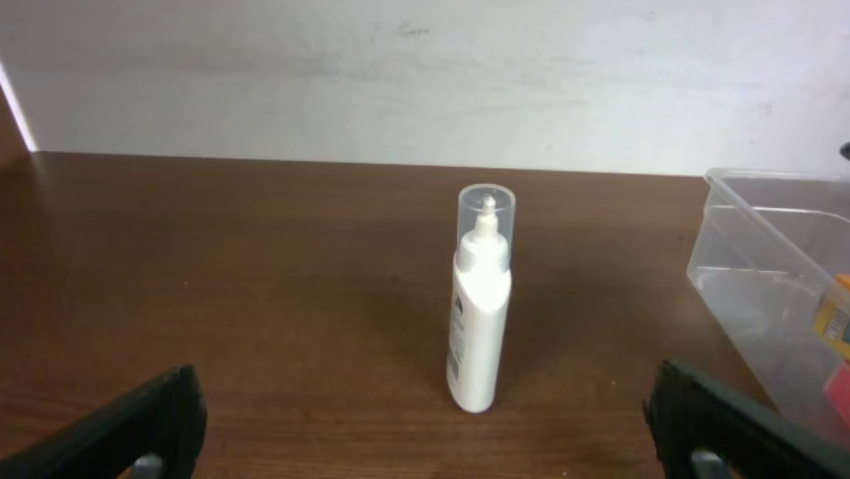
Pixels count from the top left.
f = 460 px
Question: With columns numbered from the right edge, is the column shift that would bring the container near (826,230) to the centre positive or negative?
Answer: positive

Question: To tow the container near (826,230) further from the centre of the photo, which side of it should the rope be tied to, left or right?
Answer: right

